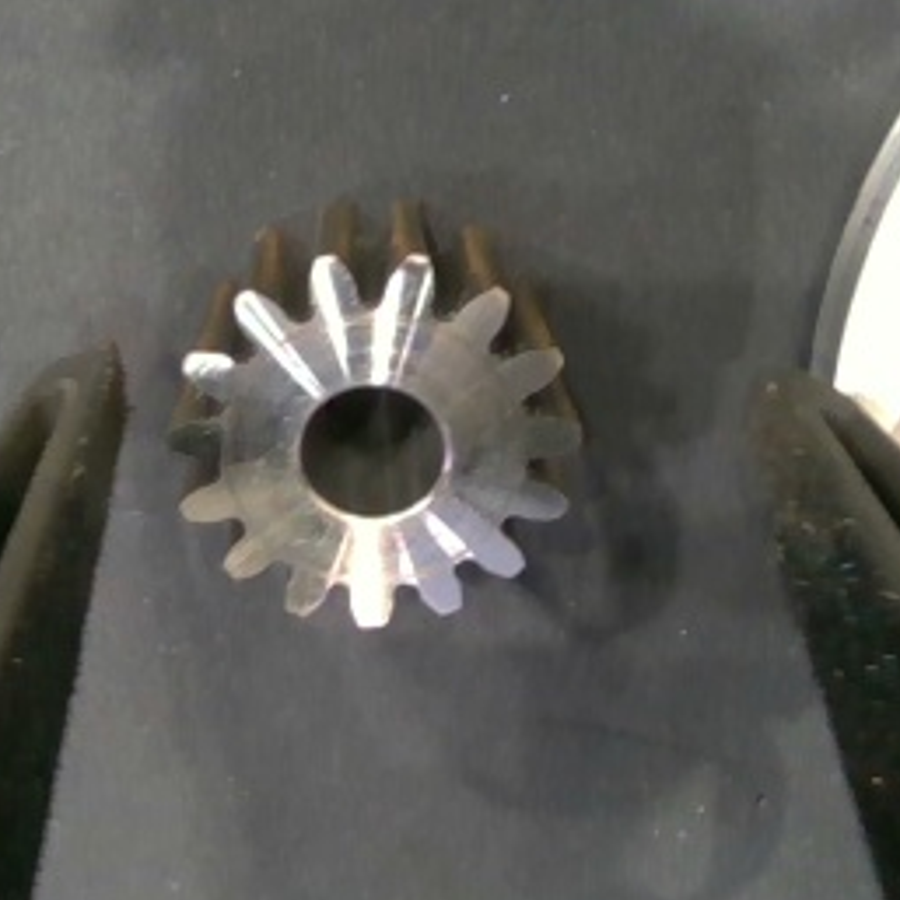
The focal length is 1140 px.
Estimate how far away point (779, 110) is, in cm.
12.5
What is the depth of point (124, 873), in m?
0.173
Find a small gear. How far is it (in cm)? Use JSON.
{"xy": [383, 435], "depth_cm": 12.2}
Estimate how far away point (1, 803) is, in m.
0.080
